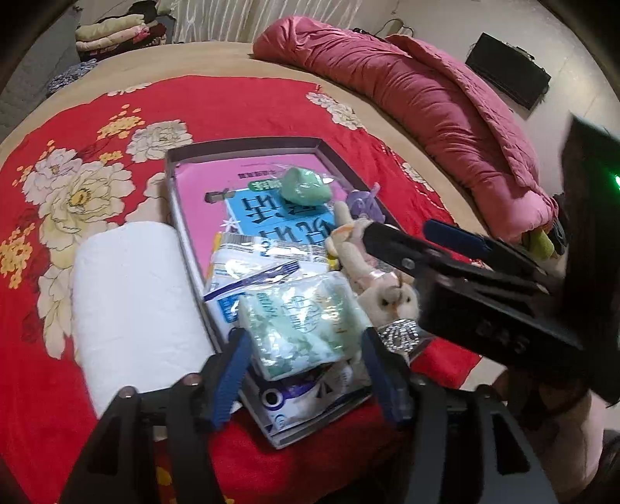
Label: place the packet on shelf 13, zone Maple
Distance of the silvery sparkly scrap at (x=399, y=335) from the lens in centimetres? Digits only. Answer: 14.8
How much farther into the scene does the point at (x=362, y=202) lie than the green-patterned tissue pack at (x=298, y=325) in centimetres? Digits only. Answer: 10.4
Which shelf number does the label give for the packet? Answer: Shelf 13
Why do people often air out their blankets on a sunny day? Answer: Sun and fresh air help dry out moisture and get rid of musty smells.
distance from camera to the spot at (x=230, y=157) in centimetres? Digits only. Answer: 26.8
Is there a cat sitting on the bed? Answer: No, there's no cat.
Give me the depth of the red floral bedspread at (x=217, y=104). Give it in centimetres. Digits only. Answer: 35.6
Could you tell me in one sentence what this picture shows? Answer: A black gripper reaches toward a grey bin holding a pink book, packets and a plush toy, set on a red floral bedspread beside a white roll.
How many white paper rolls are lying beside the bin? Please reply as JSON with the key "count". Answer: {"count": 1}
